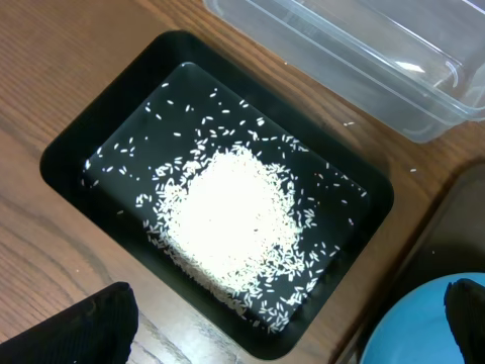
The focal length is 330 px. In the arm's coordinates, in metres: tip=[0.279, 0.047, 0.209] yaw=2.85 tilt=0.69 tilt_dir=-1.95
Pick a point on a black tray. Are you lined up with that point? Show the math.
Black tray: at (178, 61)
Spot straight below the gripper: (272, 272)
Offset right in the image ≈ -0.102 m
Offset up in the image ≈ 0.213 m
Image right, in the arm's axes = (cos(yaw), sin(yaw)) = (cos(2.85), sin(2.85)) = (-0.958, 0.287)
Image up, in the arm's axes = (-sin(yaw), cos(yaw)) = (-0.287, -0.958)
Move = offset right × image right + offset up × image up = -0.102 × (-0.958, 0.287) + 0.213 × (-0.287, -0.958) = (0.037, -0.233) m
Target = tip + move = (0.279, 0.047) + (0.037, -0.233) = (0.316, -0.186) m
Distance to move = √(0.037² + (-0.233)²) = 0.236 m
Lined up (within 0.02 m)? 0.236 ≥ 0.02, so no
